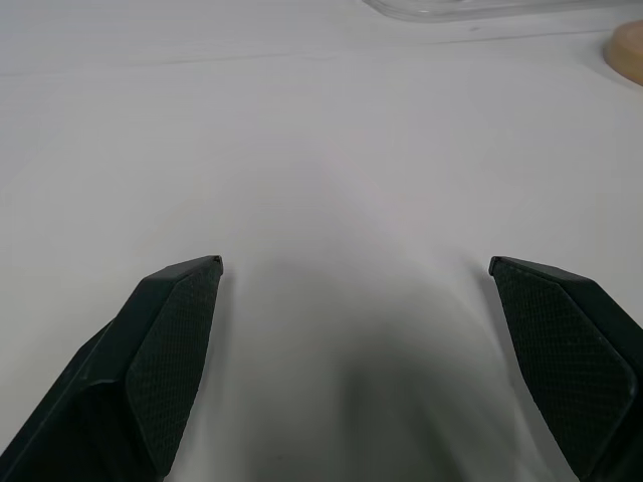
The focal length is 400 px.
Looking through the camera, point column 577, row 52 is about 0.248 metres away.
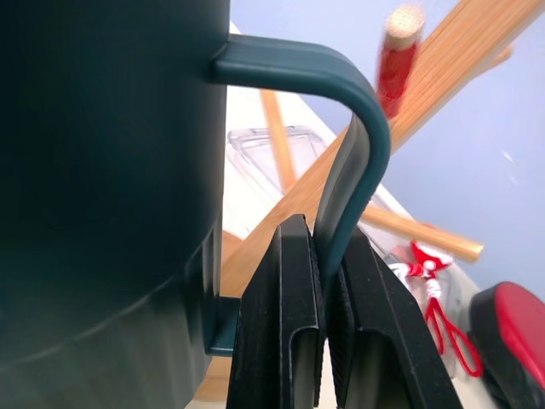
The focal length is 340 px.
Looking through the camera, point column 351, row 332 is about 0.060 metres away.
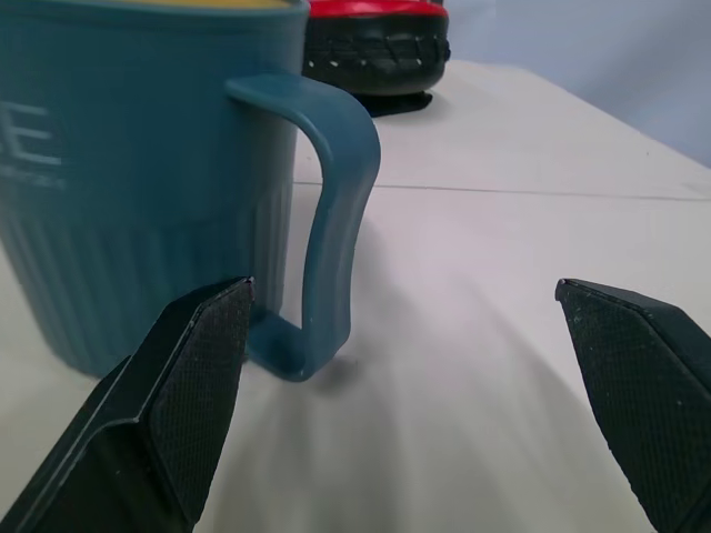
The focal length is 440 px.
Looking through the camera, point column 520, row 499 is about 0.114 metres away.
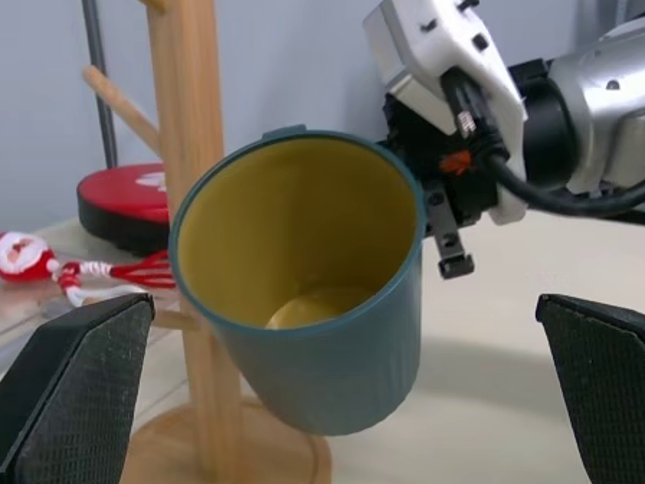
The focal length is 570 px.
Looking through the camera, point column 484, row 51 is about 0.197 metres away.
